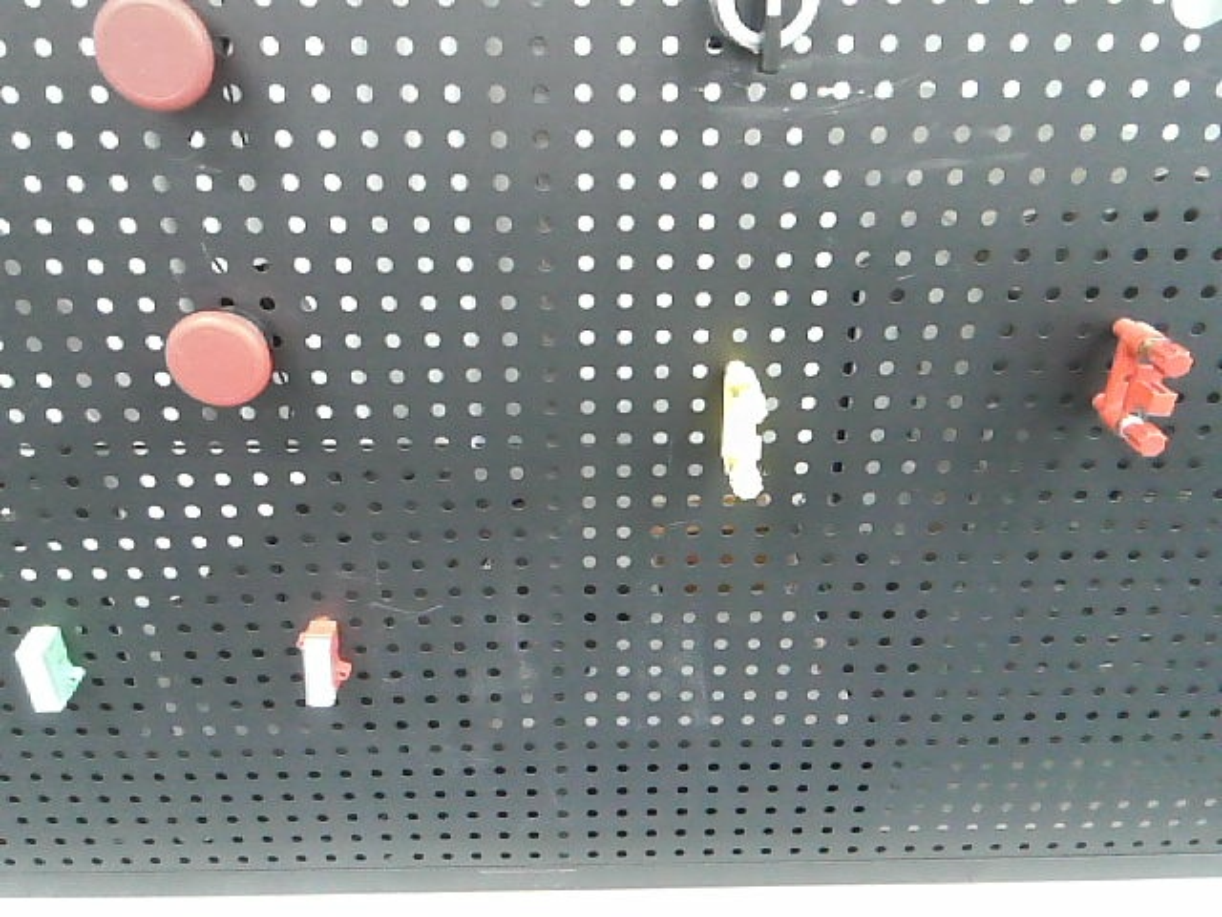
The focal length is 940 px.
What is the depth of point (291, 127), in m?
0.35
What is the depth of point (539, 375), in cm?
39.4
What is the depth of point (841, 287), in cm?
38.0
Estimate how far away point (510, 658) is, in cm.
45.8
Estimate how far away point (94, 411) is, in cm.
39.3
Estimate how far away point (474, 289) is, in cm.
37.5
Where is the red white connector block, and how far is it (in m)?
(325, 667), 0.437 m
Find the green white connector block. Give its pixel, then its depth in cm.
(50, 673), 43.2 cm
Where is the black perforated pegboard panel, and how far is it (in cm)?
(440, 438), 40.4 cm
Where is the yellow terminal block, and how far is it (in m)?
(741, 444), 0.367 m
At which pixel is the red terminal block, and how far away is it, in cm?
(1138, 390), 37.2 cm
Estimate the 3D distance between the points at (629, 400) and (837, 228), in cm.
10.9
